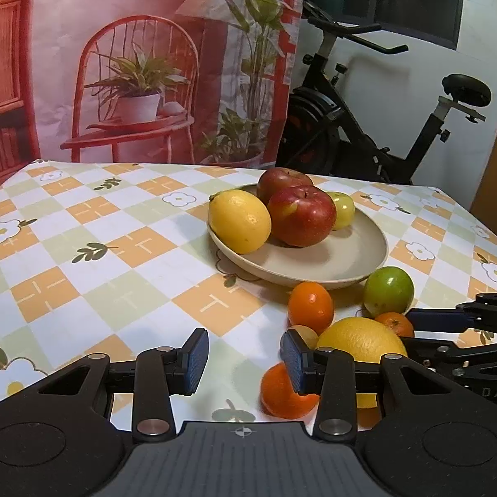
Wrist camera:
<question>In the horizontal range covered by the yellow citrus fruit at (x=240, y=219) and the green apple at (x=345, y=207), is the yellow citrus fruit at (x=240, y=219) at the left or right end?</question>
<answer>left</answer>
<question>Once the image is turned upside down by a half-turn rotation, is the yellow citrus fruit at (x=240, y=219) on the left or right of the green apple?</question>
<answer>right</answer>
